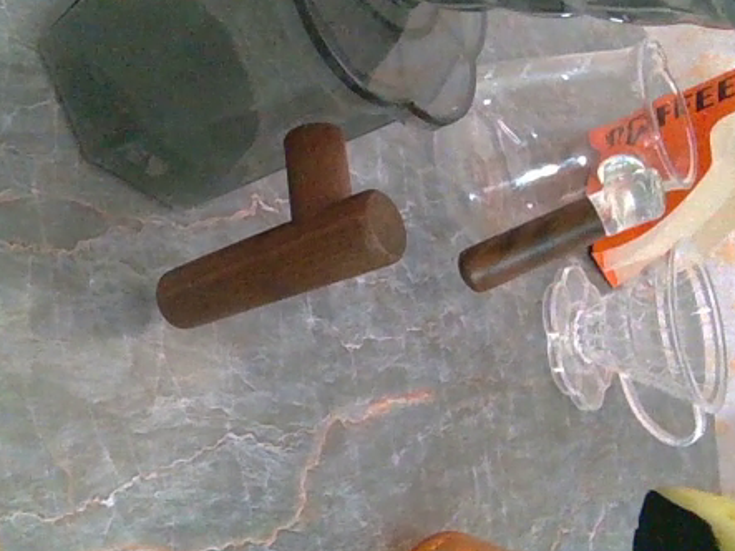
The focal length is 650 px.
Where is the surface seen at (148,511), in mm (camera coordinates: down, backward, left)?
(74, -197, 68)

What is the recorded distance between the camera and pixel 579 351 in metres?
0.447

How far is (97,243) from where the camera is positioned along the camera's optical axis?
0.650 ft

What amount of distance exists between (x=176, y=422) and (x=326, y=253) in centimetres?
9.1

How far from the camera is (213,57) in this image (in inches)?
6.31

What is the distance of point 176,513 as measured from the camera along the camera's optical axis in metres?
0.205

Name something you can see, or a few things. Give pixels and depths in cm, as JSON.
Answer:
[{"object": "orange package", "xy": [671, 113], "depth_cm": 35.4}]

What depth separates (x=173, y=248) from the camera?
0.221m

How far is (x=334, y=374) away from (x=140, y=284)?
9.7 centimetres

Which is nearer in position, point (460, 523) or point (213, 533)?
point (213, 533)

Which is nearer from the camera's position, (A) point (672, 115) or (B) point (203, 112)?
(B) point (203, 112)

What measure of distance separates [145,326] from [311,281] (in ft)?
0.236

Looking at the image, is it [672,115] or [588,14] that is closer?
[588,14]

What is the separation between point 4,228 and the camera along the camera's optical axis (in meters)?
0.176

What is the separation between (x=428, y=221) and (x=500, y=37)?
0.186m

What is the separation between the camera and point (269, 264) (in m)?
0.169

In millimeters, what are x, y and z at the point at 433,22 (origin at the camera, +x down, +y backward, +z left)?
(-69, -180, -18)

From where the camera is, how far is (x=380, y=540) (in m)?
0.279
